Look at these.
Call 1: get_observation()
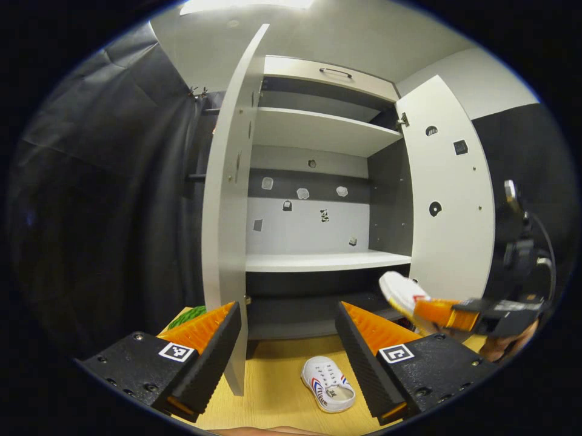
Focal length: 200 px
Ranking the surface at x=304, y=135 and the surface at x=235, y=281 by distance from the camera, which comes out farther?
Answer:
the surface at x=304, y=135
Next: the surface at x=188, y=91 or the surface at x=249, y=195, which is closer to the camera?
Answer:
the surface at x=249, y=195
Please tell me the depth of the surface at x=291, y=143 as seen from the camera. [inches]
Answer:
approx. 26.0 in
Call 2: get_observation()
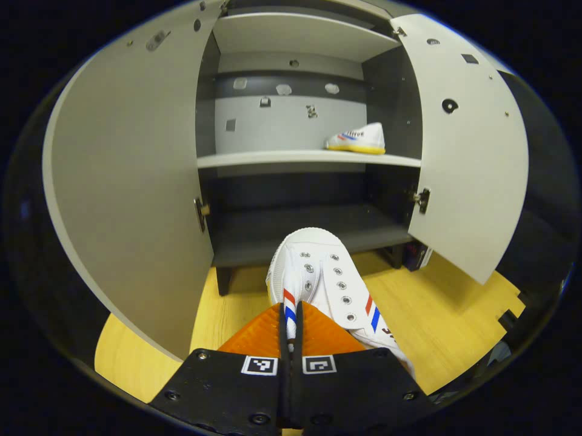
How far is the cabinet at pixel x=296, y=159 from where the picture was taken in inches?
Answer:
approx. 11.6 in
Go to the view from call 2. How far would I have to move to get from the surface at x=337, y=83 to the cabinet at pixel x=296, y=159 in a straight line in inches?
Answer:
approx. 16.9 in
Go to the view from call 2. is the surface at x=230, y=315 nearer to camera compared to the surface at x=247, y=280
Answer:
yep
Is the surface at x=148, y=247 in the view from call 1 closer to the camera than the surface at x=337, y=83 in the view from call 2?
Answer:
nope
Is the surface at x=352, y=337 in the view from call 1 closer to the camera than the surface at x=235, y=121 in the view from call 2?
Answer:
yep
